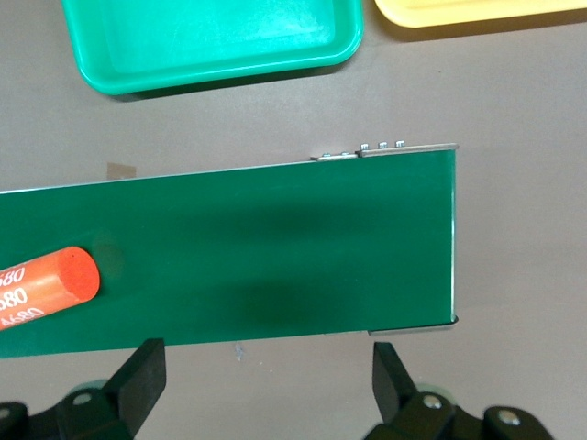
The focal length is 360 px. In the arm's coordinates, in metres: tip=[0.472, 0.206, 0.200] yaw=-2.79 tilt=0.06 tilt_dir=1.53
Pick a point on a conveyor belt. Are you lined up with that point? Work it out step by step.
Conveyor belt: at (274, 257)
Where the gripper would land: (284, 265)
Error right in the image ≈ -0.009 m
Error up in the image ≈ 0.008 m
Image right, in the arm's axes = (cos(yaw), sin(yaw)) = (cos(-2.79), sin(-2.79)) = (-0.939, -0.344)
Image up, in the arm's axes = (-sin(yaw), cos(yaw)) = (0.344, -0.939)
Move = error right × image right + error up × image up = -0.009 × (-0.939, -0.344) + 0.008 × (0.344, -0.939) = (0.011, -0.004) m
Goal = tip + move = (0.472, 0.206) + (0.011, -0.004) = (0.483, 0.202) m
Length of the move = √(0.011² + (-0.004)²) = 0.012 m
Lined up (within 0.02 m)? 0.012 < 0.02, so yes
